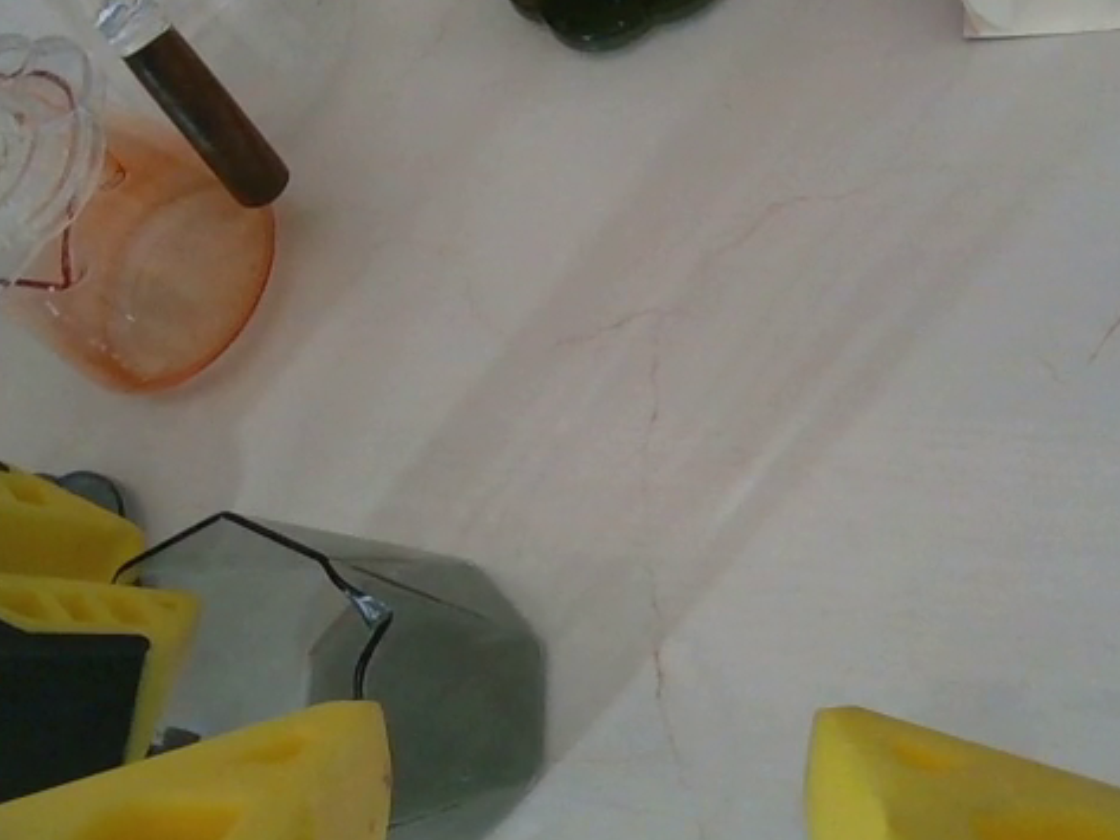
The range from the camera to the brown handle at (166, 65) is 30.1 centimetres.
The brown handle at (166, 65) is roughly 2.1 centimetres across.
